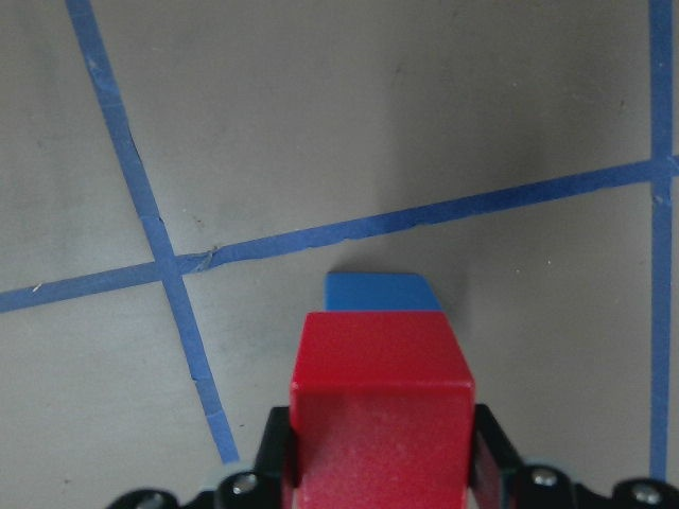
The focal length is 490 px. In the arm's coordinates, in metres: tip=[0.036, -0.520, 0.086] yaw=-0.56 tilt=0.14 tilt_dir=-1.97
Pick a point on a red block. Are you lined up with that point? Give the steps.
Red block: at (383, 386)
Going straight down, the gripper lands at: (377, 432)
Error right in the picture ≈ 0.001 m
Error up in the picture ≈ 0.025 m
Picture right, in the arm's axes = (cos(yaw), sin(yaw)) = (cos(-0.56), sin(-0.56)) = (0.847, -0.531)
Picture up, in the arm's axes = (-sin(yaw), cos(yaw)) = (0.531, 0.847)
Move = error right × picture right + error up × picture up = 0.001 × (0.847, -0.531) + 0.025 × (0.531, 0.847) = (0.014, 0.021) m
Target = tip + move = (0.036, -0.520) + (0.014, 0.021) = (0.050, -0.499) m
Distance to move = √(0.014² + 0.021²) = 0.025 m
Lined up (within 0.02 m)? 0.025 ≥ 0.02, so no
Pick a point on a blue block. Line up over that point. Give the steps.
Blue block: at (350, 291)
Going straight down, the gripper lands at: (377, 432)
Error right in the picture ≈ -0.006 m
Error up in the picture ≈ 0.026 m
Picture right, in the arm's axes = (cos(yaw), sin(yaw)) = (cos(-0.56), sin(-0.56)) = (0.847, -0.531)
Picture up, in the arm's axes = (-sin(yaw), cos(yaw)) = (0.531, 0.847)
Move = error right × picture right + error up × picture up = -0.006 × (0.847, -0.531) + 0.026 × (0.531, 0.847) = (0.009, 0.025) m
Target = tip + move = (0.036, -0.520) + (0.009, 0.025) = (0.045, -0.495) m
Distance to move = √(0.009² + 0.025²) = 0.027 m
Lined up to begin with (within 0.02 m)? 0.027 ≥ 0.02, so no
